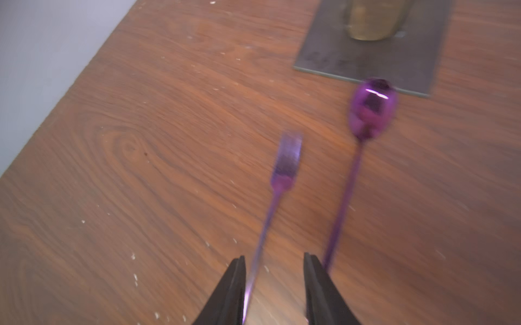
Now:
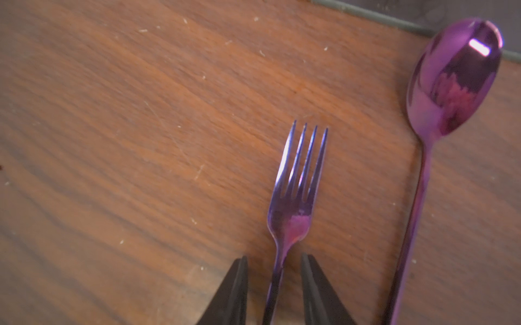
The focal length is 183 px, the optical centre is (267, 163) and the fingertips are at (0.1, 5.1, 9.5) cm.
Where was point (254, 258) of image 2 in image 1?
[261, 202]
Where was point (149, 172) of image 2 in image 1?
[212, 156]
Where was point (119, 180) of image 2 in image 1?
[198, 160]
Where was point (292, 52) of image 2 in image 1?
[289, 96]
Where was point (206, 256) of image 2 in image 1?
[237, 200]
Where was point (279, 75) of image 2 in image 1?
[281, 108]
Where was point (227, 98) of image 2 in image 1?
[254, 120]
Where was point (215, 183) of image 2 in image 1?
[245, 163]
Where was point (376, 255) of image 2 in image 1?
[329, 203]
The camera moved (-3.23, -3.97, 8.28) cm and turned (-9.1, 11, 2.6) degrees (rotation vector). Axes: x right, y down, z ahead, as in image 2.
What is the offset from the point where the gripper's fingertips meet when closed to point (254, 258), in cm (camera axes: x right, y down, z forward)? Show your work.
In image 1: (261, 202)
Lens distortion: small
Without the rotation = (261, 202) rotated by (9.1, -11, -2.6) degrees = (227, 174)
Disparity in y = 174 − 258 = -84 px
Pixels from centre = 174 − 163 = 11 px
Depth = (focal length × move down − pixels from centre × move ahead) ÷ disparity = (183 × (-3.97) − 11 × 8.28) ÷ (-84) = (-726.51 − 91.08) ÷ (-84) = -817.59 ÷ (-84) = 9.7 cm
Right of the camera ≈ -0.7 cm
Down from the camera ≈ 4.7 cm
From the fingertips = (right, down, depth) − fingertips = (-0.7, 4.7, 9.7) − (0.1, 5.1, 9.5) = (-0.8, -0.4, 0.2) cm
Is that point where the fingertips would close? yes
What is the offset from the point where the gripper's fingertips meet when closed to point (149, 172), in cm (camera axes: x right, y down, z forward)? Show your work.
In image 1: (212, 156)
Lens distortion: small
Without the rotation = (212, 156) rotated by (9.1, -11, -2.6) degrees = (168, 128)
Disparity in y = 128 − 172 = -44 px
Pixels from centre = 128 − 163 = -35 px
Depth = (focal length × move down − pixels from centre × move ahead) ÷ disparity = (183 × (-3.97) − (-35) × 8.28) ÷ (-44) = (-726.51 − (-289.8)) ÷ (-44) = -436.71 ÷ (-44) = 9.9 cm
Right of the camera = (x − centre x) × depth ÷ focal length = (149 − 267) × 9.9 ÷ 183 = -6.4 cm
Down from the camera = (y − centre y) × depth ÷ focal length = (172 − 163) × 9.9 ÷ 183 = 0.5 cm
From the fingertips = (right, down, depth) − fingertips = (-6.4, 0.5, 9.9) − (0.1, 5.1, 9.5) = (-6.5, -4.6, 0.4) cm
Is that point where the fingertips would close? no
